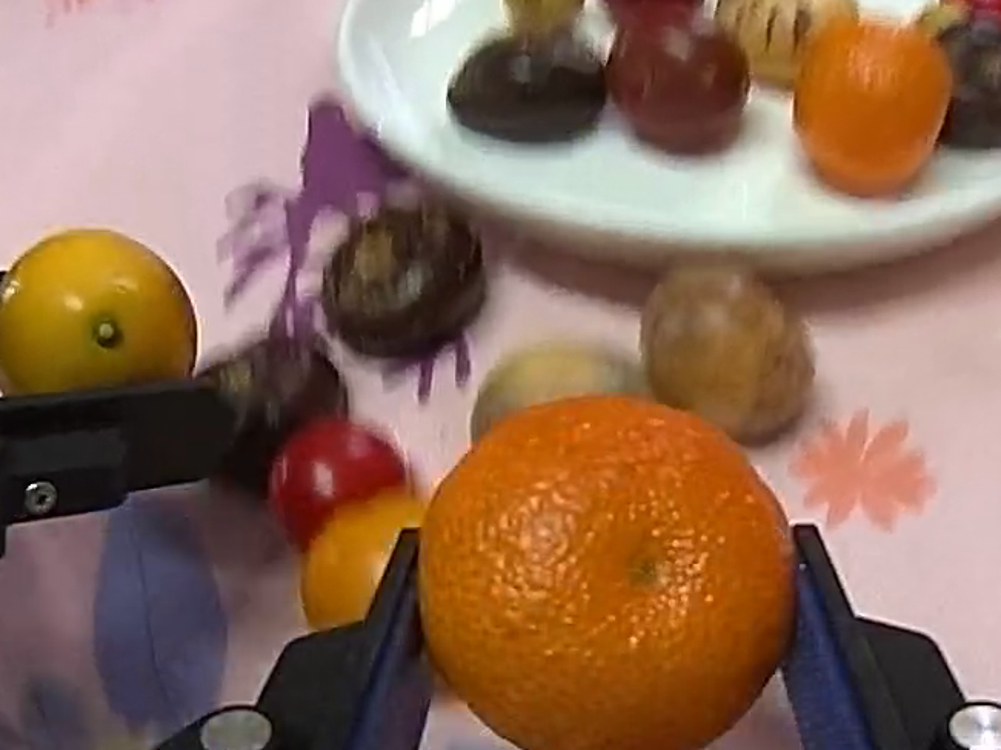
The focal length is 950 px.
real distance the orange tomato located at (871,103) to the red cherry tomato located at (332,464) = 6.2 in.
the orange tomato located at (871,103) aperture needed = 1.6 in.
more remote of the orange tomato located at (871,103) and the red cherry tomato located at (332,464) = The orange tomato.
